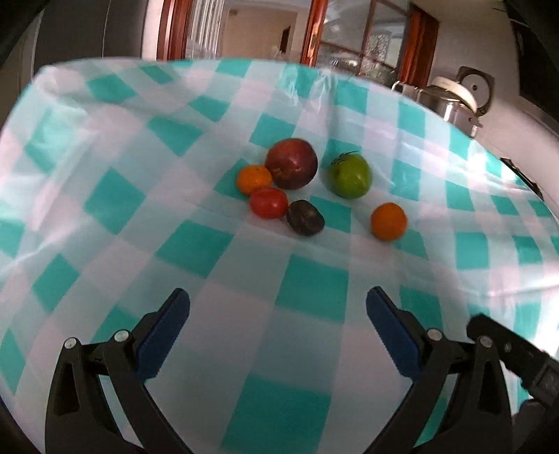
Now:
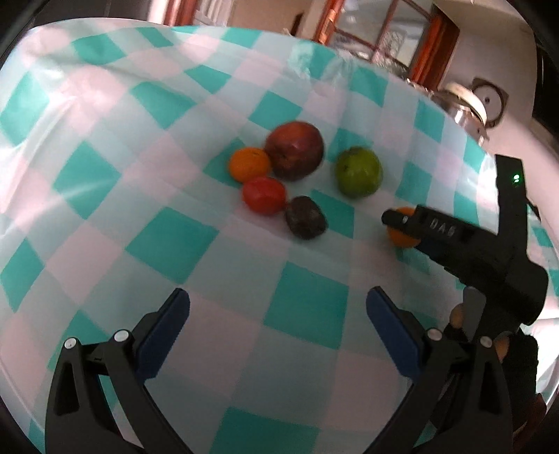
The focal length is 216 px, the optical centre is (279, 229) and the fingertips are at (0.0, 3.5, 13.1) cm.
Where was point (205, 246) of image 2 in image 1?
[222, 248]
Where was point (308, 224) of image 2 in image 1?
[308, 224]
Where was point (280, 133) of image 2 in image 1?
[277, 150]
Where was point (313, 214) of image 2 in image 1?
[311, 215]
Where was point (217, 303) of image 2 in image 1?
[235, 291]
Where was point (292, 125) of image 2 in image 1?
[287, 142]
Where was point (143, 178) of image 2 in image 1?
[165, 197]
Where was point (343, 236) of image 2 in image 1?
[341, 232]
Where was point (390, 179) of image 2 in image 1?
[381, 177]
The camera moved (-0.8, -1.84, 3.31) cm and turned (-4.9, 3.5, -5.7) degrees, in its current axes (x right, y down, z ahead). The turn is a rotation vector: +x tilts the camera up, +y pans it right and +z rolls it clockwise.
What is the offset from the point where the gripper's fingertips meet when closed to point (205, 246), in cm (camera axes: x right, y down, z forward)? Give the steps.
Same point in image 1: (222, 248)
Lens distortion: small
Without the rotation = (222, 248) rotated by (4.9, -3.5, 5.7) degrees = (207, 223)
Shift in y = 223 - 246 = -23 px
Pixels from centre = 223 - 229 = -6 px
Depth = (focal length * move down - pixels from centre * move ahead) / shift = (216 * (-1.84) - (-6) * 3.31) / (-23) = (-397.44 - (-19.86)) / (-23) = -377.58 / (-23) = 16.4 cm
Right of the camera ~ -5.9 cm
Down from the camera ~ 1.3 cm
Offset = (right, down, depth) - fingertips = (-5.9, 1.3, 16.4) - (0.0, 3.5, 13.1) = (-5.9, -2.2, 3.3) cm
Between the fingers? no
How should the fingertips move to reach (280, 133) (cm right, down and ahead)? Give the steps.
Same point in image 1: (277, 150)
Lens distortion: small
Without the rotation = (277, 150) rotated by (4.9, -3.5, 5.7) degrees = (273, 128)
Shift in x = 273 - 280 = -7 px, too small to triangulate
Depth ~ 21.8 cm
Right of the camera ~ 0.1 cm
Down from the camera ~ -10.5 cm
Offset = (right, down, depth) - fingertips = (0.1, -10.5, 21.8) - (0.0, 3.5, 13.1) = (0.1, -14.0, 8.7) cm
Between the fingers? no
